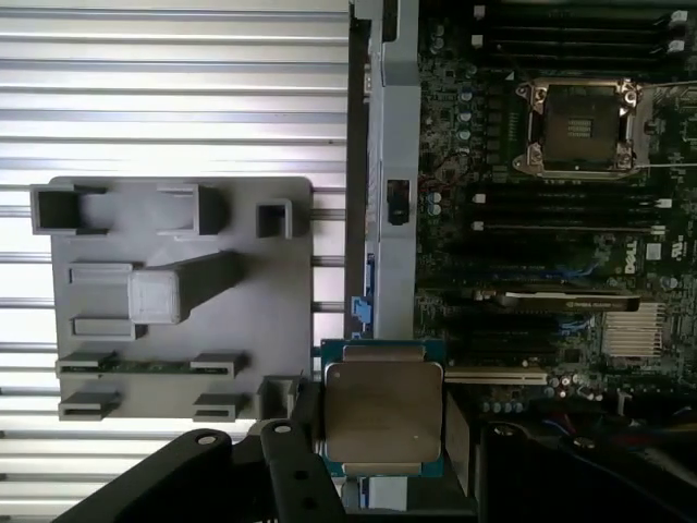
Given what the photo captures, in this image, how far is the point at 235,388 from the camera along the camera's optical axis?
372 millimetres

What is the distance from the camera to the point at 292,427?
11.5 centimetres

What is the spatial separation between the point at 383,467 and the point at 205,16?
1.175 ft

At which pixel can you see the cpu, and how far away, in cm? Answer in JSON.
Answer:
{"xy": [381, 412], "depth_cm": 15.6}

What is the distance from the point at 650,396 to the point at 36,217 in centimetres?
50.8

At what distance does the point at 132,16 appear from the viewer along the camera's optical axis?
34.6cm

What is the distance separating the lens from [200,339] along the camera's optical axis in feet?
1.205

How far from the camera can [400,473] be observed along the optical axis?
0.159 m

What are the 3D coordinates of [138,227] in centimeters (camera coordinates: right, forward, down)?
(-17.5, 35.7, -3.3)

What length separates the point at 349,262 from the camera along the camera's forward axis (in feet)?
1.150

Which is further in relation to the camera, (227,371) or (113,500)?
(227,371)

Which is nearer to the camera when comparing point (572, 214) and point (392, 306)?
point (392, 306)

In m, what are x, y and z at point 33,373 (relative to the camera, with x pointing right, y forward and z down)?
(-0.281, 0.378, 0.094)

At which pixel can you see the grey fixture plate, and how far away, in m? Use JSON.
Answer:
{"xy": [245, 316], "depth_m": 0.365}

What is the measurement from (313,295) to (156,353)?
144 mm

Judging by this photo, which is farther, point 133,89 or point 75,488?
point 75,488

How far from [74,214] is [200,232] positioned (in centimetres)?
12.3

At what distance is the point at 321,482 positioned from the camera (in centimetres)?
8.7

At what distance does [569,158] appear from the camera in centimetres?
33.6
